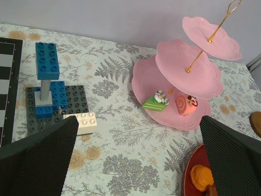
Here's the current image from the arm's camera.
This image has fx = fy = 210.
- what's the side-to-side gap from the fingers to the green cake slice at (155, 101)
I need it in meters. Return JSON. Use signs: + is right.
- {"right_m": 0.034}
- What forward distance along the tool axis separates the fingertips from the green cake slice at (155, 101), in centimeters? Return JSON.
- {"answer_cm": 24.1}
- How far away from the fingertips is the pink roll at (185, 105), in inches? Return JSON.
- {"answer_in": 17.2}
